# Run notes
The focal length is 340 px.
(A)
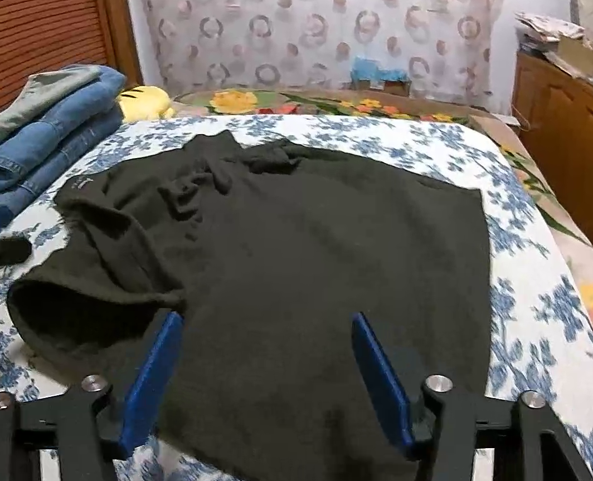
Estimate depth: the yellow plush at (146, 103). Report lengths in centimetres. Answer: around 107.3 cm
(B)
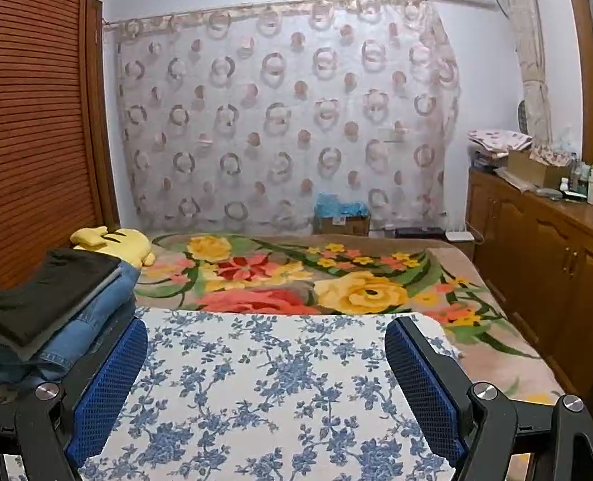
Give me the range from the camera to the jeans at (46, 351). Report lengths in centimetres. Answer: around 41.0 cm
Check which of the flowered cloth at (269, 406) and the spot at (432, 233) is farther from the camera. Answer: the spot at (432, 233)
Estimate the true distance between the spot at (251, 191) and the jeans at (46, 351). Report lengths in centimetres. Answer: around 189.0 cm
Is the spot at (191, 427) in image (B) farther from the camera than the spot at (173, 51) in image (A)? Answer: nope
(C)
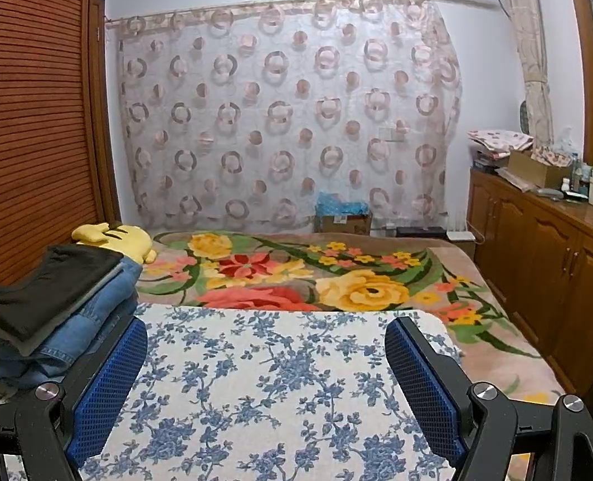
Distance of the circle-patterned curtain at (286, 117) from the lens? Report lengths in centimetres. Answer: around 207.6 cm
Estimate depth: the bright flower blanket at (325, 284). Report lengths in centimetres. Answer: around 116.8 cm
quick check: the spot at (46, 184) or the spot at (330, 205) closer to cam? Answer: the spot at (46, 184)
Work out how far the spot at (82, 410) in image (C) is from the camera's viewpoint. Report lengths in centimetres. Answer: around 7.5 cm
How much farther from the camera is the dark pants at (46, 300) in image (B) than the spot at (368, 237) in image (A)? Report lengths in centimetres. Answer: 21.3 cm
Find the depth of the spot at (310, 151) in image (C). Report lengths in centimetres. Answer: around 212.8 cm
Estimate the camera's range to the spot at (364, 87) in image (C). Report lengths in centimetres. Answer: around 197.2 cm
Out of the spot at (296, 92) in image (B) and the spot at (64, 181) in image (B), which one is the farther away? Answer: the spot at (296, 92) in image (B)
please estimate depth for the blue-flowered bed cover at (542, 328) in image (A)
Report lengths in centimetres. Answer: around 17.5 cm
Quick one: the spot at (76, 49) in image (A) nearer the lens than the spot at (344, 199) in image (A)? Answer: nope
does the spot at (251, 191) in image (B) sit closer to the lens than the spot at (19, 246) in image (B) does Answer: nope
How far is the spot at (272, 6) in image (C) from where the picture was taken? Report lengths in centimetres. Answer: around 184.9 cm
